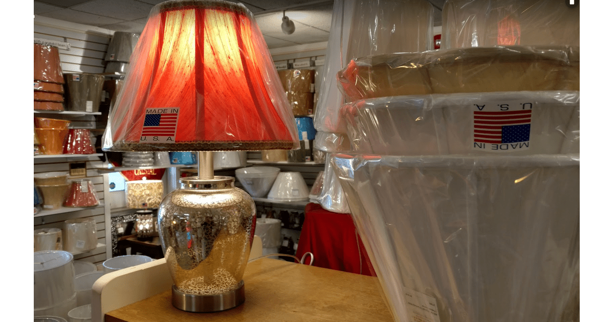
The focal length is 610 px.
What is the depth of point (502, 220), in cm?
91.9
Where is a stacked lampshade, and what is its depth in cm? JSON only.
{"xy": [48, 78], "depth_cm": 335.0}
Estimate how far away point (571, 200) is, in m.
0.908
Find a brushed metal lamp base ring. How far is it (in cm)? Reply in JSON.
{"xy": [209, 300], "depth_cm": 129.3}
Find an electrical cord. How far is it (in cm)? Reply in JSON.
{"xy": [286, 255], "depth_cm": 154.8}
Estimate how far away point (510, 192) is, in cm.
91.0
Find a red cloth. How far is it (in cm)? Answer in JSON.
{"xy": [332, 242], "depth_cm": 297.0}
